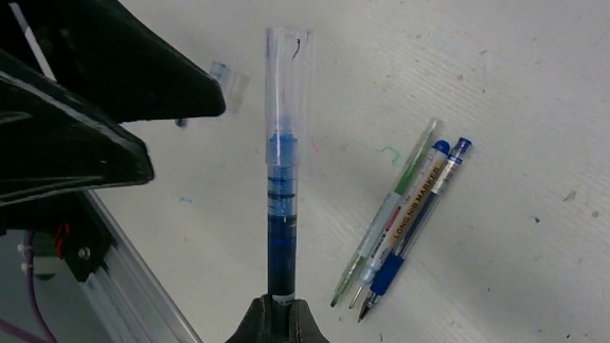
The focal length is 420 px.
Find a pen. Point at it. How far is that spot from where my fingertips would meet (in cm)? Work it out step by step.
Where the fingertips would meet: pixel (281, 284), depth ≈ 14.9 cm
Pen: pixel (388, 272), depth ≈ 27.4 cm
Forward = object depth - fingertip depth = 27.4 - 14.9 = 12.5 cm
Right of the fingertips ≈ 6.9 cm
Down from the fingertips ≈ 0.7 cm
Straight-line distance = √(forward² + right² + down²) = √(12.5² + 6.9² + 0.7²) = 14.3 cm
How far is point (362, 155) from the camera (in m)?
0.294
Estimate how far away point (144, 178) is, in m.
0.119
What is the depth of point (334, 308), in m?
0.303
